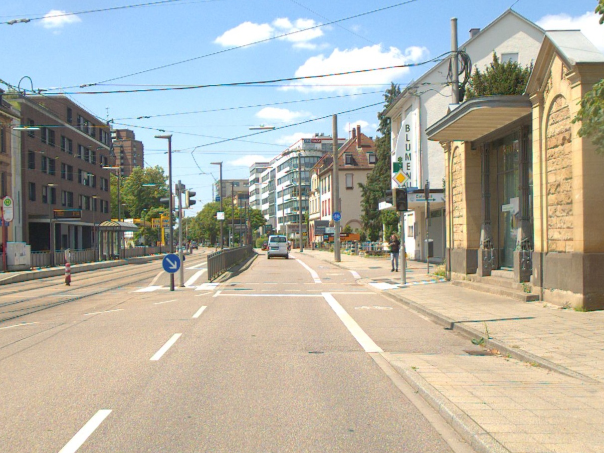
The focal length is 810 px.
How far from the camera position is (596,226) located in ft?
50.6

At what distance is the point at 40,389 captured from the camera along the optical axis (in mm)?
8409

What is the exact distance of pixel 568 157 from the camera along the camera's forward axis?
16.5 meters

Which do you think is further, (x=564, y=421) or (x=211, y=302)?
(x=211, y=302)

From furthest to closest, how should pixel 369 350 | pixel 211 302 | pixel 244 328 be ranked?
1. pixel 211 302
2. pixel 244 328
3. pixel 369 350

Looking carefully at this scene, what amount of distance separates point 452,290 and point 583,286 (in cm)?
814

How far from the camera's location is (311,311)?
1853 cm

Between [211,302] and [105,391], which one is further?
[211,302]

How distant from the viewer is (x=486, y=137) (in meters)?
23.1

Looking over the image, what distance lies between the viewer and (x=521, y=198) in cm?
1964

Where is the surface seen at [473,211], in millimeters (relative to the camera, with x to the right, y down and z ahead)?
(5165, -415, 24484)

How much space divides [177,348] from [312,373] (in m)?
2.76

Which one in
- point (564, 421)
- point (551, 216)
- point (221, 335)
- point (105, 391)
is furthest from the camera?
point (551, 216)

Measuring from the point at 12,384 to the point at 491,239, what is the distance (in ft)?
54.1

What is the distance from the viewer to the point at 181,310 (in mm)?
18829

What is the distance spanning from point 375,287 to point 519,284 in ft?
30.0

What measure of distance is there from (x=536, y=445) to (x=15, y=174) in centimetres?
7281

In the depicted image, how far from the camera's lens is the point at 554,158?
17.3 metres

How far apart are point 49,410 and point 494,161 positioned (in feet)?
63.7

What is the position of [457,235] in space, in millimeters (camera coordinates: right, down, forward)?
(5030, 266, 26199)

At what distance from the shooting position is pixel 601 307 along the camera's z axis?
50.4 feet

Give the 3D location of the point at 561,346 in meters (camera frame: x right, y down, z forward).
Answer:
(3.67, 1.61, 11.44)

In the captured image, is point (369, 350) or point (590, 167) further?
point (590, 167)
